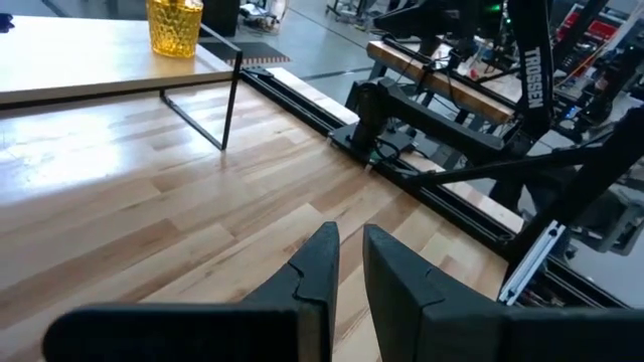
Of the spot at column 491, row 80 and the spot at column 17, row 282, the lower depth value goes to the spot at column 17, row 282.
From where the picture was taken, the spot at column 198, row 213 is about 17.6 inches away.
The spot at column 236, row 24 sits 141.1 inches from the camera.
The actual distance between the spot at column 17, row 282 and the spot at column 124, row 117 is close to 13.0 inches.
